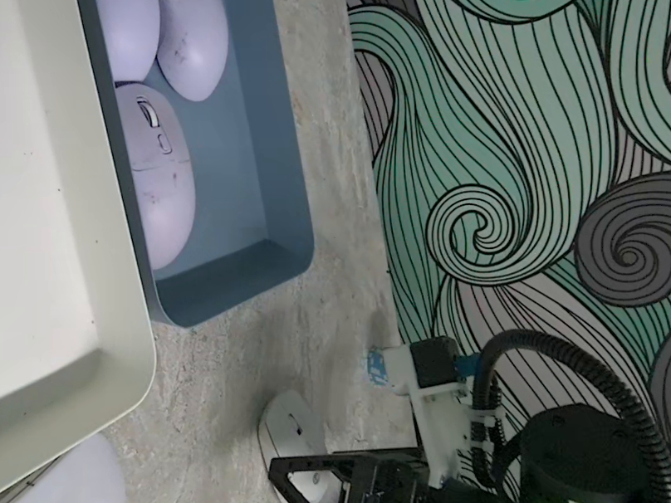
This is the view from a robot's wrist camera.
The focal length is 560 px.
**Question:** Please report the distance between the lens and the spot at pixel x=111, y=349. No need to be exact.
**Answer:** 31 cm

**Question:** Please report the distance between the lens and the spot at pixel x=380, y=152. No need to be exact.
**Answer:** 74 cm

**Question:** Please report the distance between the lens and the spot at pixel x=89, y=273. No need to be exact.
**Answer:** 31 cm

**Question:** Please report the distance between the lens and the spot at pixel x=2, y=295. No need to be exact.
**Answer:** 26 cm

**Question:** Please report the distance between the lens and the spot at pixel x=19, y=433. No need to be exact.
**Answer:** 26 cm

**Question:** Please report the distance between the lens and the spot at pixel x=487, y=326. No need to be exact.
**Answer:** 74 cm

